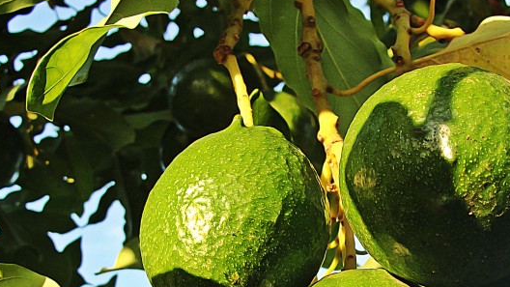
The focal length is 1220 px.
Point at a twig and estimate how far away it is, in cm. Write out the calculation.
Pixel: (240, 90)
Edges: (229, 54), (250, 126)
Span in pixels = √((250 - 229)² + (126 - 54)²) = 75 px
Actual span ≈ 3.4 cm
Distance = focal length · actual span / span in pixels = 1220 · 3.4 / 75 = 55.3 cm
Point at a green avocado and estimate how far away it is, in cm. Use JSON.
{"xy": [452, 176], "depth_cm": 47.4}
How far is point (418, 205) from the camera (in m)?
0.477
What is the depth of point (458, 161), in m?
0.474
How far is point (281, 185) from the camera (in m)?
0.498
